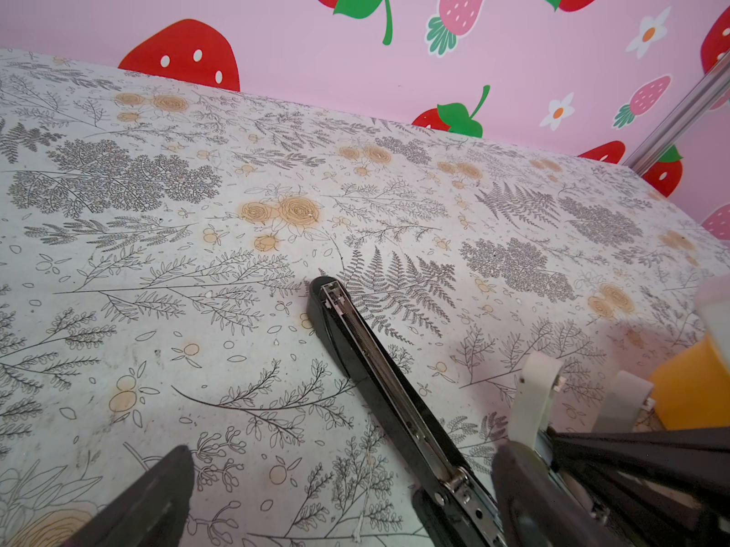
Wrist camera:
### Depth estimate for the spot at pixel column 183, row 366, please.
18 centimeters

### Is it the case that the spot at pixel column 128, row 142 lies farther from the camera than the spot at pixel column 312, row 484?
yep

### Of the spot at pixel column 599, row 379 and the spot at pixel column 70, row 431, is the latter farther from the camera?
nope

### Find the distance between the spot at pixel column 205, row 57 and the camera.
43 centimeters

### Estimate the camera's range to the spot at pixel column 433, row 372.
23 centimeters

